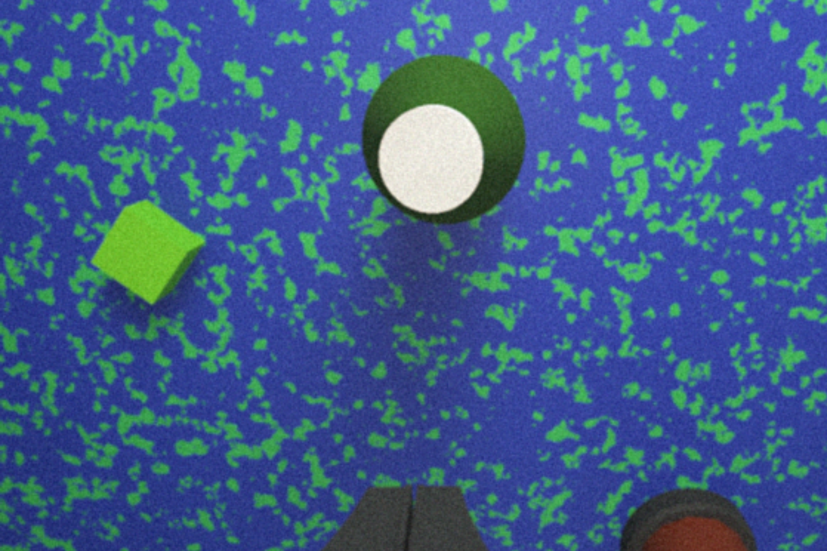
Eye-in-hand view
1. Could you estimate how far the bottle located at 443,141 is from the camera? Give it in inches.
The distance from the camera to the bottle located at 443,141 is 7.3 inches.
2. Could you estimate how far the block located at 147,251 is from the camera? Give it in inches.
The distance from the camera to the block located at 147,251 is 14.6 inches.
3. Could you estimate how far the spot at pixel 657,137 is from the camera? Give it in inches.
The distance from the camera to the spot at pixel 657,137 is 14.5 inches.
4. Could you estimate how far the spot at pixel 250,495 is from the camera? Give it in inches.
The distance from the camera to the spot at pixel 250,495 is 18.0 inches.
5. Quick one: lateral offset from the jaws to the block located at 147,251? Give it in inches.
Compared with the fingertips, the block located at 147,251 sits off to the side by 6.9 inches left.
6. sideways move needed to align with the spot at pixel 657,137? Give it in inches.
The sideways correction needed to align the end effector with the spot at pixel 657,137 is 4.5 inches right.
